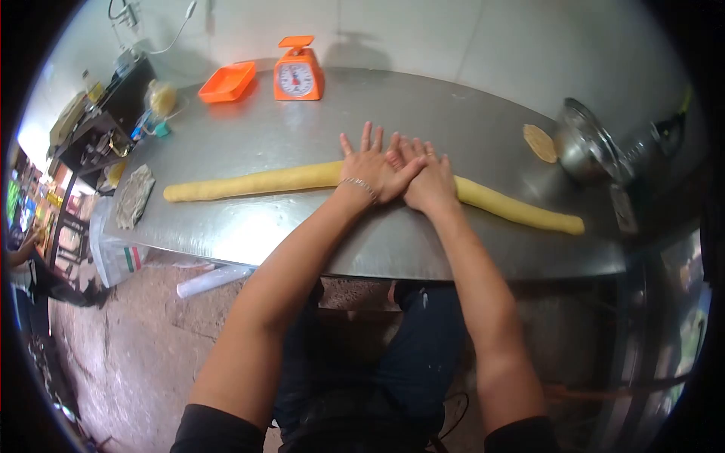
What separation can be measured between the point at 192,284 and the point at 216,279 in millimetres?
158

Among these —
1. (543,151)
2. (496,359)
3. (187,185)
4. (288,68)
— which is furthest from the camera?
(543,151)

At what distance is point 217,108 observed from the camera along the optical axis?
20.08 inches

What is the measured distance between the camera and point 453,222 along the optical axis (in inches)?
13.91

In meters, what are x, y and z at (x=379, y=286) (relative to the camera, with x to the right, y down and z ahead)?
(0.080, 0.297, 1.148)

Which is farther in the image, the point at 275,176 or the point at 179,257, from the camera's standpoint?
the point at 179,257

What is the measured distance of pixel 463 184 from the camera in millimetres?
415

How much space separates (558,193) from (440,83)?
0.510 meters

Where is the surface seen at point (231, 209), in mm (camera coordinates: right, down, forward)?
(-262, -36, 407)

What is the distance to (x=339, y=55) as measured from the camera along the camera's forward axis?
0.525 m

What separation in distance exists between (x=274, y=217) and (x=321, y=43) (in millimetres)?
511

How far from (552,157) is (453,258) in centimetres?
53.8

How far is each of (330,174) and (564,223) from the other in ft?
1.828

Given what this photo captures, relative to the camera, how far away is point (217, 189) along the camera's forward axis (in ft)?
1.268

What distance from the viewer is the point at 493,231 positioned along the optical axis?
0.414m

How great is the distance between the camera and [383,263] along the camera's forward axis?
39.0cm

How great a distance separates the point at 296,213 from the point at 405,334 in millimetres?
347

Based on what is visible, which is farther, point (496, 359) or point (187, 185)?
point (187, 185)

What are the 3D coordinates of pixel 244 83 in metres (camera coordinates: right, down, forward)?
(-0.336, -0.406, 0.502)

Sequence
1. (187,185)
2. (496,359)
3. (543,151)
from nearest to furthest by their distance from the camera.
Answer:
(496,359), (187,185), (543,151)

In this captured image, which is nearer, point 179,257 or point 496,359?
point 496,359

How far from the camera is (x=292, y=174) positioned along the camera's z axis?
39.8 cm

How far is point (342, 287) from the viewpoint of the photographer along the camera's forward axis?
1121mm
